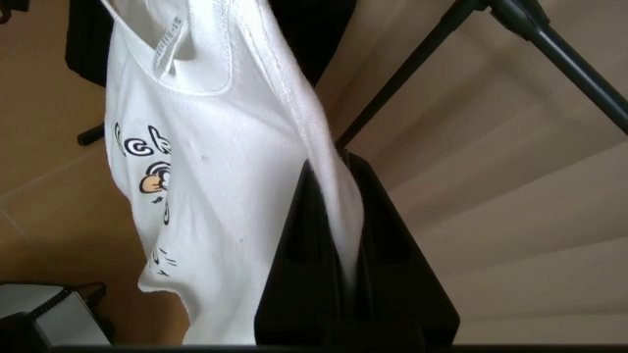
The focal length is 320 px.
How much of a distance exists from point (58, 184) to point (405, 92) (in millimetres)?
1165

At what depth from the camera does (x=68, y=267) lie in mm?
996

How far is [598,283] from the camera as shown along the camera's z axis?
0.674 meters

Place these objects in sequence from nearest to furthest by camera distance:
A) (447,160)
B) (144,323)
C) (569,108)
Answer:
(569,108) → (447,160) → (144,323)

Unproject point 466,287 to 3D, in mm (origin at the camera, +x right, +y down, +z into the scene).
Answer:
(467, 334, 953)

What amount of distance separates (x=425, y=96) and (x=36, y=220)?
1.224 metres

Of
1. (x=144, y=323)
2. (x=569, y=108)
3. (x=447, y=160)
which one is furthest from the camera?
(x=144, y=323)

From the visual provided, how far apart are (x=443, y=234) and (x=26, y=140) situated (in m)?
1.414

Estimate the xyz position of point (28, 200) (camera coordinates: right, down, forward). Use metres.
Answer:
(-0.929, 0.075, 1.024)

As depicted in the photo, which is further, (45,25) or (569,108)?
(45,25)

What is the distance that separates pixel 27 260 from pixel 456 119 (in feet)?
4.179

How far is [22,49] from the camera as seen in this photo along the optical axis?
1.204 meters

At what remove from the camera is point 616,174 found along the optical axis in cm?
53.7

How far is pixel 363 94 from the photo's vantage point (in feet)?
2.619

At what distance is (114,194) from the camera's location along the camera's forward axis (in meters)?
1.133

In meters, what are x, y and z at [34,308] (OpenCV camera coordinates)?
(-0.691, 0.326, 0.779)

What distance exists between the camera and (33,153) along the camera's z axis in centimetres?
108.6

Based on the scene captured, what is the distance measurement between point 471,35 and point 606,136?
27.7 cm

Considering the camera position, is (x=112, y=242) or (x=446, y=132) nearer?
(x=446, y=132)

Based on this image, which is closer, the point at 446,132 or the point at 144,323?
the point at 446,132

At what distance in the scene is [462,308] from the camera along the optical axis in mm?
1013

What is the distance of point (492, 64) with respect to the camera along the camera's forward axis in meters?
0.568

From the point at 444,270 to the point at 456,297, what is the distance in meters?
0.115
